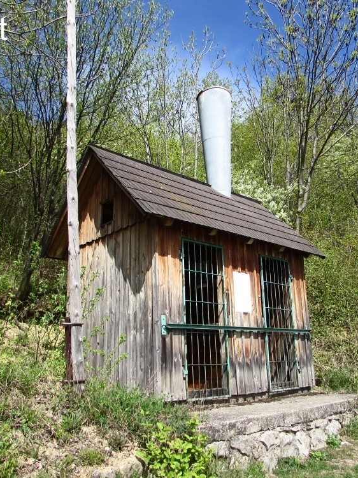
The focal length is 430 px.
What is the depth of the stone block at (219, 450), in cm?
537.9
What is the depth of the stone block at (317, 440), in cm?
687.9
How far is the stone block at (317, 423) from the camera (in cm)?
702.3
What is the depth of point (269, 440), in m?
5.988
